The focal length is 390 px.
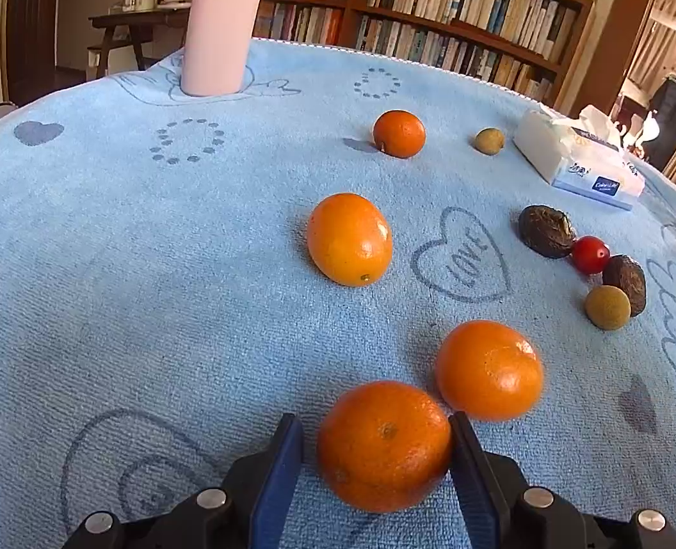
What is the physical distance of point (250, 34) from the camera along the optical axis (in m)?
0.33

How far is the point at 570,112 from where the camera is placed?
1.16m

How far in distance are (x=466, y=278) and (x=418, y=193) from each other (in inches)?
2.87

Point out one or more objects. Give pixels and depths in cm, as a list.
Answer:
- pink flask [223, 18]: 29.1 cm
- orange [385, 445]: 9.3 cm
- blue cloth [120, 283]: 14.5 cm

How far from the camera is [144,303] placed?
142 millimetres

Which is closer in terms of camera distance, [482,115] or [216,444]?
[216,444]

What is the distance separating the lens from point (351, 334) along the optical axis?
154 mm

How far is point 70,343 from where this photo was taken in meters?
0.12

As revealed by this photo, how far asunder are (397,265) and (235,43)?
0.28 m

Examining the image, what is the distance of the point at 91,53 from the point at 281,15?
195.4cm

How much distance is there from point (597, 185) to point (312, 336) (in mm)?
321

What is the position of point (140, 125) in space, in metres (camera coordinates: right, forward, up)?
(-0.139, 0.239, 0.107)

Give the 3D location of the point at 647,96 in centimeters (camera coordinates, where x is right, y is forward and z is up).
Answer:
(346.0, 316.8, 222.6)

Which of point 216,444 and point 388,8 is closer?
point 216,444

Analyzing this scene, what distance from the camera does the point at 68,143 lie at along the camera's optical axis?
190 mm

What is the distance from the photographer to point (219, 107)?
11.31 inches

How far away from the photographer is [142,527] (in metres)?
0.07

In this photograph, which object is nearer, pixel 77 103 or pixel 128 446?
pixel 128 446
